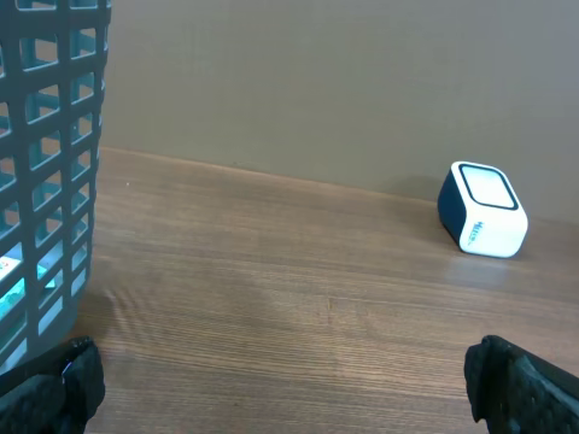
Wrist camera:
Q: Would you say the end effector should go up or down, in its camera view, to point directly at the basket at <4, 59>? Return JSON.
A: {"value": "up"}
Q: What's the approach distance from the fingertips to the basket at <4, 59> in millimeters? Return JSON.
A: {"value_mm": 87}
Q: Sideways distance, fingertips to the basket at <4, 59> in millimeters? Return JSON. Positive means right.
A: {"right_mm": -108}
